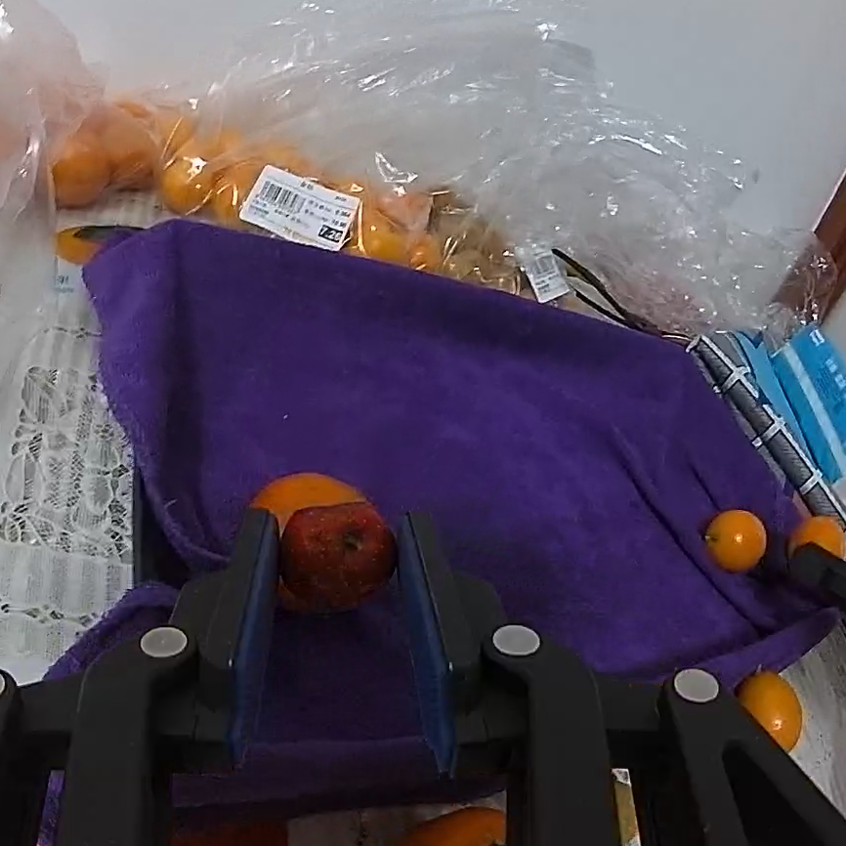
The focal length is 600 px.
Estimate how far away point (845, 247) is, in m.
0.52
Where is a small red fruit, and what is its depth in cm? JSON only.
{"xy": [337, 550], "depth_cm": 11.2}
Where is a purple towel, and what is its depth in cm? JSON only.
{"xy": [571, 453], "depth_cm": 27.5}
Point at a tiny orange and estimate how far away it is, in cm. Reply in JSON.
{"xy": [734, 536], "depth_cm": 23.3}
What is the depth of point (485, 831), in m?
0.11
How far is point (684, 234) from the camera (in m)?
0.45
